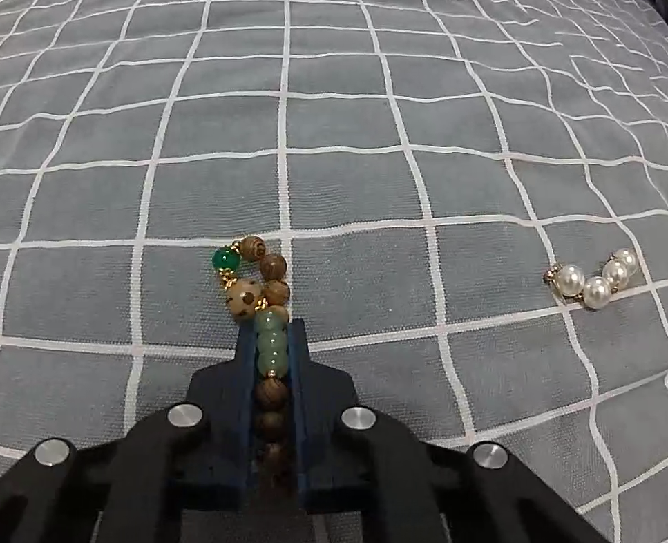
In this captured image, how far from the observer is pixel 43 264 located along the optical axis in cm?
12.0

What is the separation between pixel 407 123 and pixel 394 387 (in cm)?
11.1

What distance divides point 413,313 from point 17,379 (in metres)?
0.124

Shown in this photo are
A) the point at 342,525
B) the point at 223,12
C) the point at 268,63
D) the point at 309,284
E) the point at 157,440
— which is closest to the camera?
the point at 157,440

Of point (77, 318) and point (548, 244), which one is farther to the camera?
point (548, 244)

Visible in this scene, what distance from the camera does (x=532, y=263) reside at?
5.71 inches

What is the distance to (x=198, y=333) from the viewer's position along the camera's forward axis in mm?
118

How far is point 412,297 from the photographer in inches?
5.23

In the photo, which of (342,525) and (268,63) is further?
(268,63)

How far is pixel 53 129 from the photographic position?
15.3cm

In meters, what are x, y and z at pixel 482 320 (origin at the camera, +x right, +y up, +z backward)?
(0.049, -0.017, -0.133)

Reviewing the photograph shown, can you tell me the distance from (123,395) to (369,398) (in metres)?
0.069

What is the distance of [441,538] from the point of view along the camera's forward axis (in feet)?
0.174

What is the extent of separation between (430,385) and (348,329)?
3.0 cm

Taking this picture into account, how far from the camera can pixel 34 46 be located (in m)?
0.187

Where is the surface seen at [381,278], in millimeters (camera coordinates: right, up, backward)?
(15, -2, -134)

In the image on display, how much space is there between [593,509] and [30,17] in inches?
16.19

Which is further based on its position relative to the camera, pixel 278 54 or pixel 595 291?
pixel 278 54

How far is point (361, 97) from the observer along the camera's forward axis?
17.9 centimetres

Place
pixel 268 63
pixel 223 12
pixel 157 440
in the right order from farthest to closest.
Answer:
pixel 223 12 → pixel 268 63 → pixel 157 440

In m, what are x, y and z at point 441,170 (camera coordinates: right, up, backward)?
(0.043, 0.039, -0.160)

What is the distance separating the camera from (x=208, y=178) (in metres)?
0.146

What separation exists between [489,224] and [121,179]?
138mm
